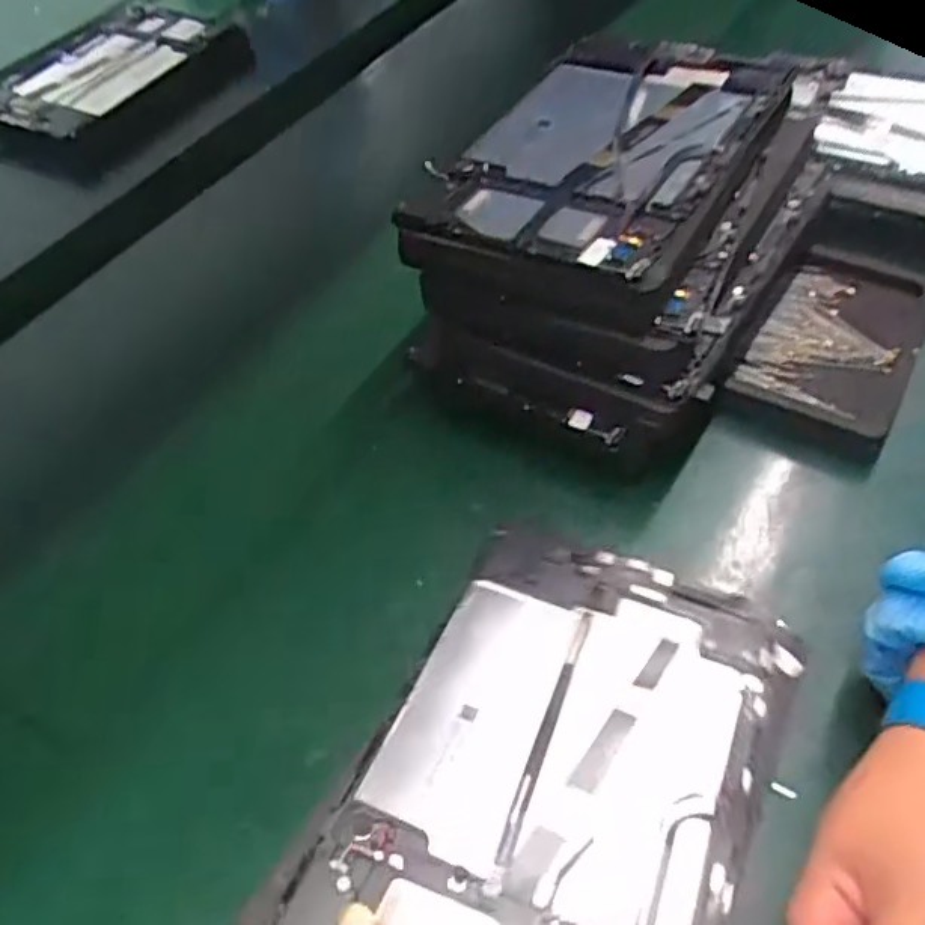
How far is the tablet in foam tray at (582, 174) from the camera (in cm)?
49.7
